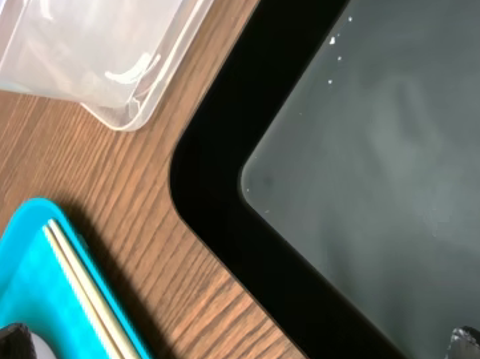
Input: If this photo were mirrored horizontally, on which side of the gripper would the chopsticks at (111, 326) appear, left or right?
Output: right
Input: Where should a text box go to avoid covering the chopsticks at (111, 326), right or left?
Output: right
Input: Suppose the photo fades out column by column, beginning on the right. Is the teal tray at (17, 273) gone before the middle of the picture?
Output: no
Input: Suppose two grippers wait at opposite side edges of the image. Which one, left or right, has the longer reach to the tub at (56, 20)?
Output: right
